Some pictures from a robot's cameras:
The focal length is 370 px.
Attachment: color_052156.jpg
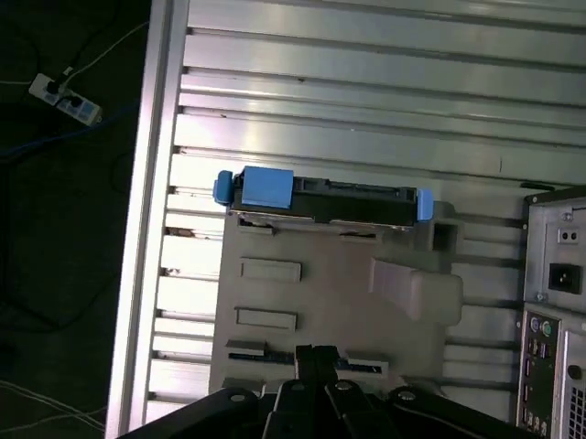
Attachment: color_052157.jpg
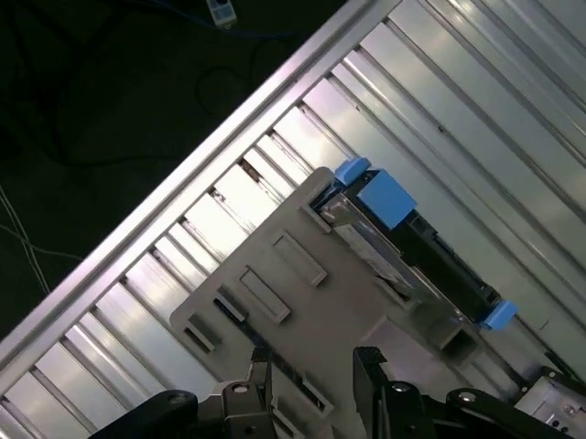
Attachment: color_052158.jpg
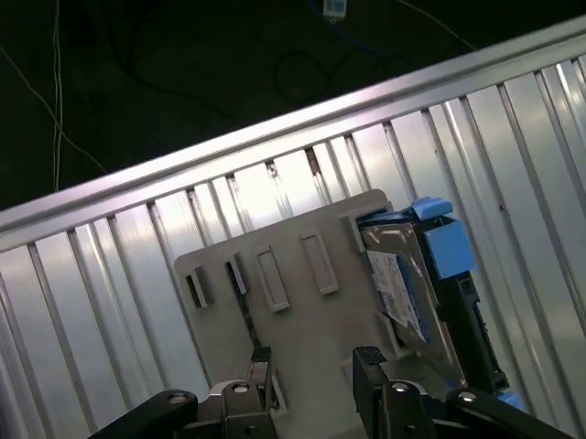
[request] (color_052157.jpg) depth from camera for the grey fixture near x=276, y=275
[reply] 33.7 centimeters
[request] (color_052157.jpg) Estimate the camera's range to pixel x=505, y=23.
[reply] 35.8 centimeters
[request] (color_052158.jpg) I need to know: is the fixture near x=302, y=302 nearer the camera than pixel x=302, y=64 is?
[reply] Yes
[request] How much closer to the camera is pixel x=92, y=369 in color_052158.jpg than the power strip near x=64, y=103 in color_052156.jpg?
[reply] 83.1 centimeters
